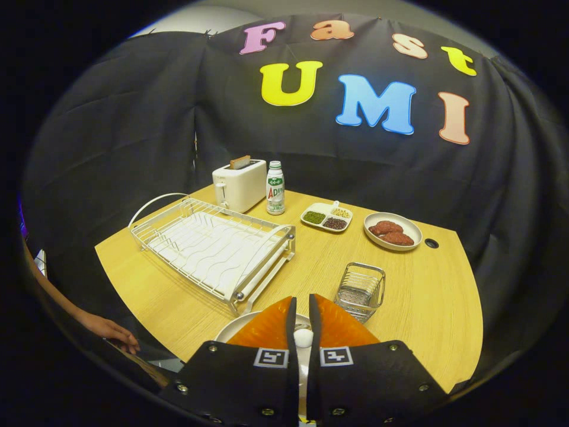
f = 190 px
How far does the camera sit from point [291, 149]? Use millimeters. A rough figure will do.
875
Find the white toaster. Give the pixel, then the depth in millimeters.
[239, 184], 610 mm
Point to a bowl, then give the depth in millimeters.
[393, 231], 548 mm
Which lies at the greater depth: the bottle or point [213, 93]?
point [213, 93]
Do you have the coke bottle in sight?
Nope.
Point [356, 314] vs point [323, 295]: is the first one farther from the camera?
Nope.
